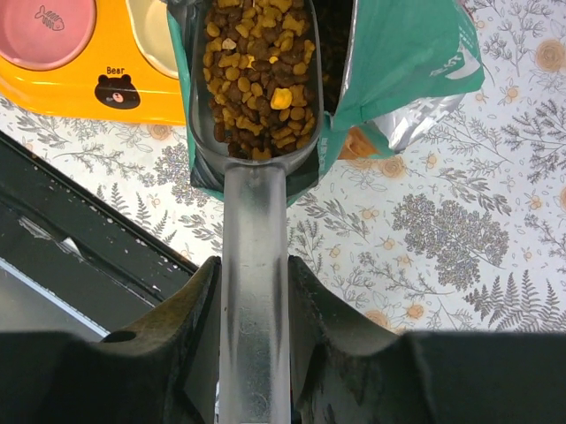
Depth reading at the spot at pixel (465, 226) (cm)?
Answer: 50.0
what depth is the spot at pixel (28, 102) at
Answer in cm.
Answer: 44.2
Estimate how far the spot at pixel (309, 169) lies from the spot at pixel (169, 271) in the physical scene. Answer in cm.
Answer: 36.2
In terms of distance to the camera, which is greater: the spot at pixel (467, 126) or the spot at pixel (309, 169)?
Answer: spot at pixel (467, 126)
